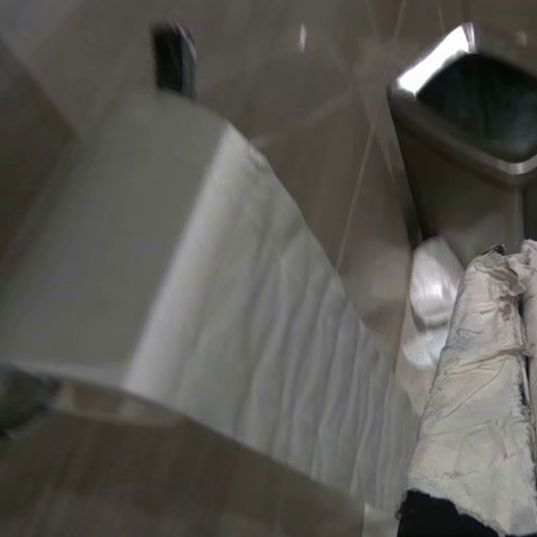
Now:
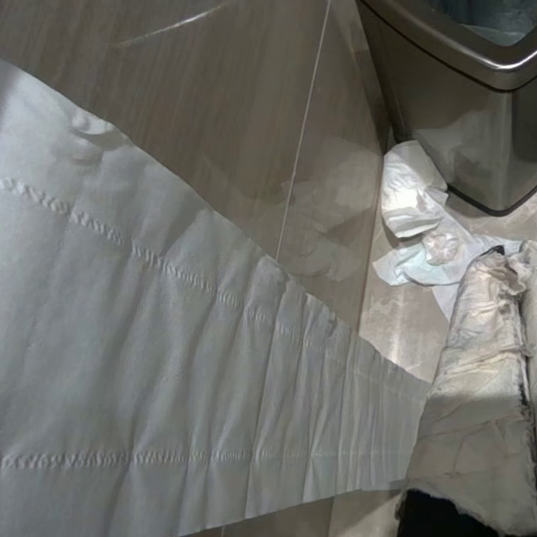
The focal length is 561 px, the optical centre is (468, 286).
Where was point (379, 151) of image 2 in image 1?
[409, 249]
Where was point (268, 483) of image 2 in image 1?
[327, 459]
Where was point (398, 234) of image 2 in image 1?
[425, 319]
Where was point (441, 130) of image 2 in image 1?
[464, 232]
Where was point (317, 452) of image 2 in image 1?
[361, 459]
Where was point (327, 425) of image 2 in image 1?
[369, 439]
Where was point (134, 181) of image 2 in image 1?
[272, 197]
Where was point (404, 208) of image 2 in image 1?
[431, 296]
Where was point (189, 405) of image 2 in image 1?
[285, 362]
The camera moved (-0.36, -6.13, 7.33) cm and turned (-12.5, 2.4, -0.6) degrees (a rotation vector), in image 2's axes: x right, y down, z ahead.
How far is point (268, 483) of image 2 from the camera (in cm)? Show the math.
Same point in image 1: (327, 459)
Lens distortion: small
Corrected for the turn = (327, 459) rotated by (12.5, -2.4, 0.6) degrees = (307, 331)
Shift in y = 331 - 483 = -152 px
Pixels from centre = 331 - 286 = 45 px
Depth = (focal length * move down - pixels from centre * move ahead) / shift = (561 * (-6.13) - 45 * 7.33) / (-152) = (-3438.93 - 329.85) / (-152) = -3768.78 / (-152) = 24.8 cm
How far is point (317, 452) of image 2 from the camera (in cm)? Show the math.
Same point in image 1: (361, 459)
Lens distortion: small
Corrected for the turn = (361, 459) rotated by (12.5, -2.4, 0.6) degrees = (340, 331)
Shift in y = 331 - 452 = -121 px
Pixels from centre = 331 - 286 = 45 px
Depth = (focal length * move down - pixels from centre * move ahead) / shift = (561 * (-6.13) - 45 * 7.33) / (-121) = (-3438.93 - 329.85) / (-121) = -3768.78 / (-121) = 31.1 cm
